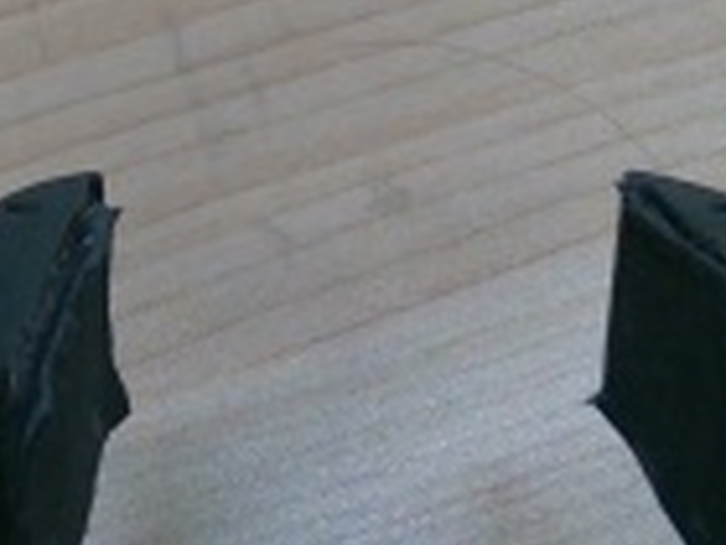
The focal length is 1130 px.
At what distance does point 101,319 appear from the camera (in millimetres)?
96

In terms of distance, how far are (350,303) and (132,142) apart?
38 millimetres

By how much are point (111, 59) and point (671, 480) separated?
0.100 m

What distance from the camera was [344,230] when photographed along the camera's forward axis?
14.8 centimetres

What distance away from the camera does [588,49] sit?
16.3 centimetres

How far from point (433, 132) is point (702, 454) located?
0.248ft

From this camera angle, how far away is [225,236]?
14.7cm

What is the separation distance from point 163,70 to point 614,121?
64mm

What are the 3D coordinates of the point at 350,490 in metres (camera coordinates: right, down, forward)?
(-0.002, 0.025, 0.133)

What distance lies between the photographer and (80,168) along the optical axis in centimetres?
15.1

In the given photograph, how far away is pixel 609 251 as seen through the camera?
149 mm

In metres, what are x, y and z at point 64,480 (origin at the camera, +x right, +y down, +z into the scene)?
(-0.023, 0.016, 0.084)

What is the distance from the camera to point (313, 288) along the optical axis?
145 millimetres

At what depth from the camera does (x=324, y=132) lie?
0.509 ft

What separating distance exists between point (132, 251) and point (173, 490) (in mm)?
32

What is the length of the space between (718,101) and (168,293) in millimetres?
80

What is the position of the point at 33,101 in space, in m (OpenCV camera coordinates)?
(-0.047, -0.024, 0.155)

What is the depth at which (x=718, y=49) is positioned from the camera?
6.47 inches
